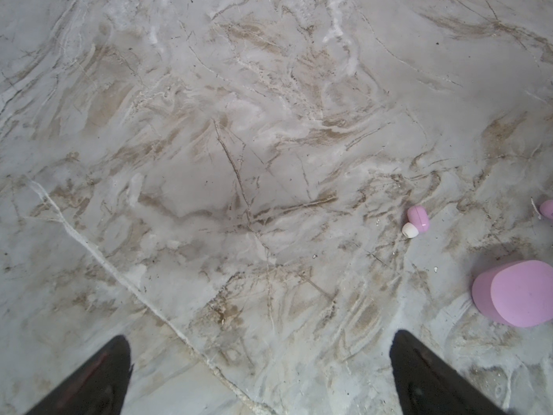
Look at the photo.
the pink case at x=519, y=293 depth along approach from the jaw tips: 8.3 cm.
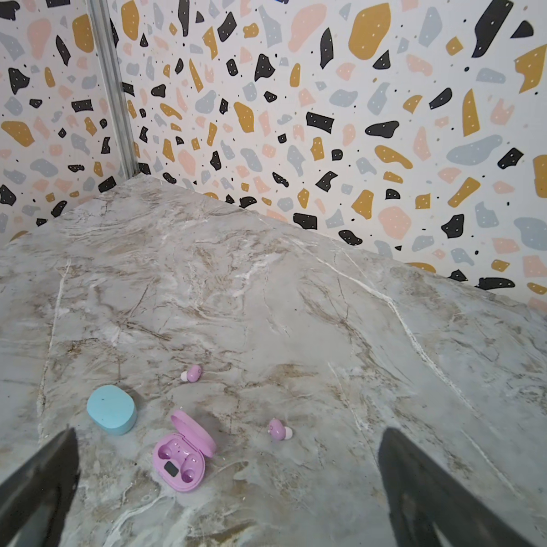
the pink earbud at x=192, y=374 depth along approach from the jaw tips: 23.7 cm.
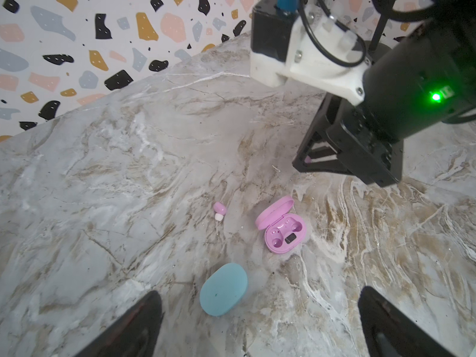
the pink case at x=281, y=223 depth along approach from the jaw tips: 15.6 cm.
